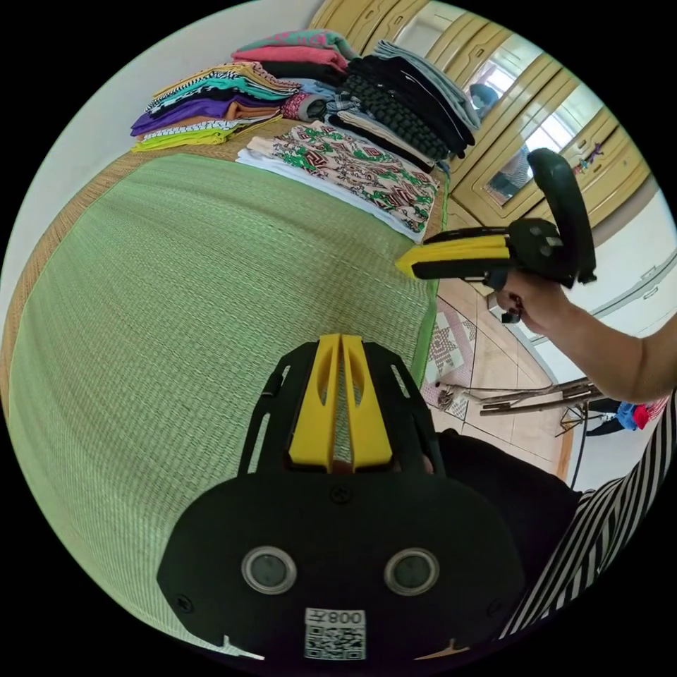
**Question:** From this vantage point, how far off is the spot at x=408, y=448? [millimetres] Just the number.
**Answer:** 63

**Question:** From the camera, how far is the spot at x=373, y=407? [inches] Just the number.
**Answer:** 3.1

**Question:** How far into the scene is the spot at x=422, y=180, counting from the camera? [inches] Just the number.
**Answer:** 12.9

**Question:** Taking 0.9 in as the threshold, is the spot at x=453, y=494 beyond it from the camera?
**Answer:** yep

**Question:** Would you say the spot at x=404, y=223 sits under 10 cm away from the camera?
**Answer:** nope

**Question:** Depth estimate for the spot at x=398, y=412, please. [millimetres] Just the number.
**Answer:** 76

